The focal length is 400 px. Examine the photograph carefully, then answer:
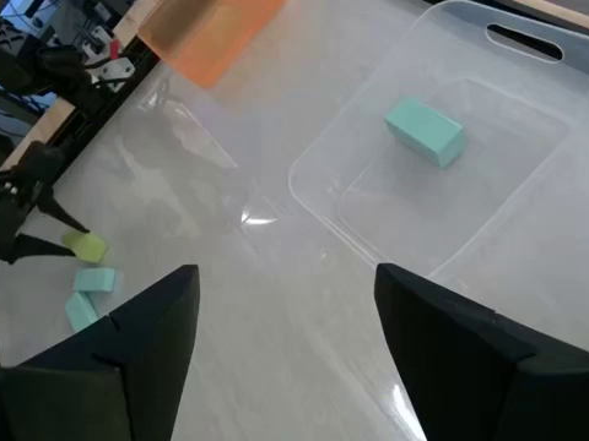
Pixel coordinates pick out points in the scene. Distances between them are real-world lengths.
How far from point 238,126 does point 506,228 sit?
1.006ft

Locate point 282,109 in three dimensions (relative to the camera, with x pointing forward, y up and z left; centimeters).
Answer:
(46.1, 12.8, 1.4)

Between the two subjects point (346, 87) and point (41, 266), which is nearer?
point (346, 87)

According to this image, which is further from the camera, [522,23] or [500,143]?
[500,143]

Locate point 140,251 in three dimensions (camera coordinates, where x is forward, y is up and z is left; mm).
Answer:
(494, -40, 196)

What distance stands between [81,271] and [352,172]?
375mm

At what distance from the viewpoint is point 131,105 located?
0.602m

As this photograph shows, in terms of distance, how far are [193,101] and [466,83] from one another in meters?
0.340

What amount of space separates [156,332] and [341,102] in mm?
392

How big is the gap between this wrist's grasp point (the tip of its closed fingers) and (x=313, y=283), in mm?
271

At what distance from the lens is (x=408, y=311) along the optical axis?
9.5cm

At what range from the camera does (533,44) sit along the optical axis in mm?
331

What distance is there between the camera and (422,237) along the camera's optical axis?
0.348 meters

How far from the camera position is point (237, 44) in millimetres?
514

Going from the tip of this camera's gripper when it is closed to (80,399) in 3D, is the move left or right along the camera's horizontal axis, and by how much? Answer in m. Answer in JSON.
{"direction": "left", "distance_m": 0.027}

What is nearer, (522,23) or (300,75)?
(522,23)

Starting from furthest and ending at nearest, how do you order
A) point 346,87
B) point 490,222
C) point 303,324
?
1. point 346,87
2. point 303,324
3. point 490,222

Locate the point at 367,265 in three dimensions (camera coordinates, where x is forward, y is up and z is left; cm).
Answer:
(36.1, -3.9, -6.4)

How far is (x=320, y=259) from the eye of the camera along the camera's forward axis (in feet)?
1.255

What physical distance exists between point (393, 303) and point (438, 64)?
0.350m

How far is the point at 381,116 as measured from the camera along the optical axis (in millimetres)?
401

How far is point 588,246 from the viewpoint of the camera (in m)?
0.296

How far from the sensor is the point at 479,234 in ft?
1.080

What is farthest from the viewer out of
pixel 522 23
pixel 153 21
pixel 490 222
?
pixel 153 21

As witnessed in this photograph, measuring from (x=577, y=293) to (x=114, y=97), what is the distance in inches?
24.57

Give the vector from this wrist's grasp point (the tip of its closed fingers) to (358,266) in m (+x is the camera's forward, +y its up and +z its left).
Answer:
(0.254, -0.023, -0.056)

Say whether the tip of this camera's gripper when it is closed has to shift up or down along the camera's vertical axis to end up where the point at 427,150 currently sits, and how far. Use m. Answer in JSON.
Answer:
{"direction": "up", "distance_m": 0.076}
